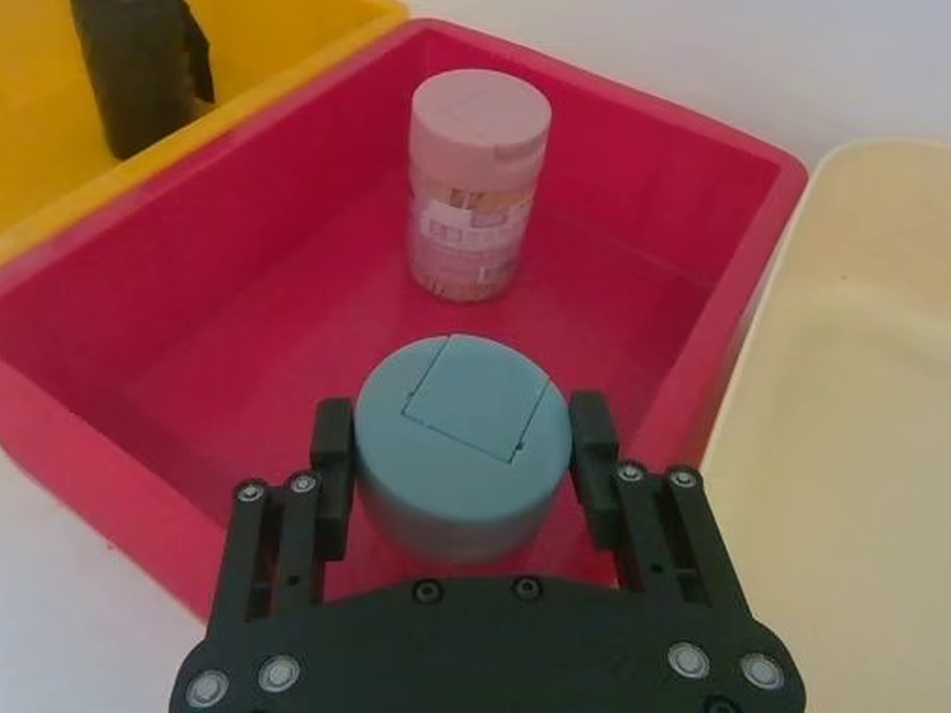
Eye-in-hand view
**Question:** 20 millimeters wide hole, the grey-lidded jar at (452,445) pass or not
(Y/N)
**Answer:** N.

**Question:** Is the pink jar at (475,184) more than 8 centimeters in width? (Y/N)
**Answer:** N.

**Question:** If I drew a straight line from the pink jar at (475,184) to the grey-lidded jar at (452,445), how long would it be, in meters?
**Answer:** The 3D distance between the pink jar at (475,184) and the grey-lidded jar at (452,445) comes to 0.111 meters.

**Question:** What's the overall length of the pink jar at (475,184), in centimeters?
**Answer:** The real-world length of the pink jar at (475,184) comes to approximately 8.9 centimeters.

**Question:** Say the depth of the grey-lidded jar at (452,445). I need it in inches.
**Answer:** The estimated depth of the grey-lidded jar at (452,445) from the camera is 6.5 inches.

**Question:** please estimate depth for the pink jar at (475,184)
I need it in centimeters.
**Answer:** The pink jar at (475,184) sits 25.4 centimeters from the camera.

